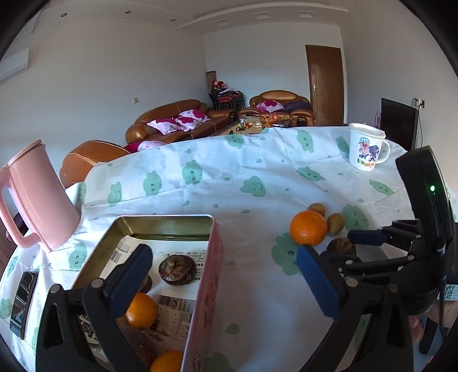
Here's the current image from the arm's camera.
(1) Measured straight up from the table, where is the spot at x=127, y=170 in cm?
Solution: 4.1 centimeters
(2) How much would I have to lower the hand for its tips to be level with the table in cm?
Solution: 6.9 centimeters
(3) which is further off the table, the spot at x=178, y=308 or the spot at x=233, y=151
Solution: the spot at x=233, y=151
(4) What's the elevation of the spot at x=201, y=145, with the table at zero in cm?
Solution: 5.1 centimeters
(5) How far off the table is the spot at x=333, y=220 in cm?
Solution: 1.8 centimeters
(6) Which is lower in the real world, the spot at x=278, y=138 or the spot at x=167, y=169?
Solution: the spot at x=167, y=169
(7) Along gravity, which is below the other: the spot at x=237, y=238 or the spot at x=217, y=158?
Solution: the spot at x=237, y=238
